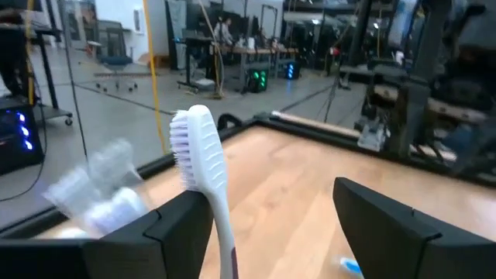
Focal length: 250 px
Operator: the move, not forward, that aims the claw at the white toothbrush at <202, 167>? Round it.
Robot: left by 3 cm, up by 2 cm
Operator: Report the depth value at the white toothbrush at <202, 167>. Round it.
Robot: 9 cm
